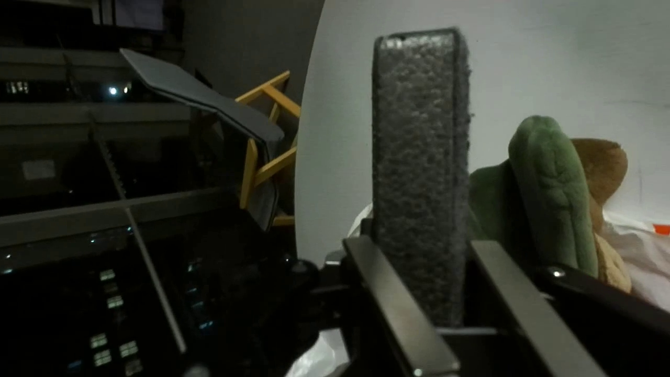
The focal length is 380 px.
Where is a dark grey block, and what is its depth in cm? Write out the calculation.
Pixel: (420, 66)
Endpoints: (373, 177), (467, 177)
Apparent span = 467 - 373 = 94 px
True span ≈ 2.7 cm
Depth = focal length × true span / apparent span = 380 × 2.7 / 94 = 10.9 cm
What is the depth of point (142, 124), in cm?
318.7
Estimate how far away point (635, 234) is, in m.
0.199
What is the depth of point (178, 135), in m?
3.295
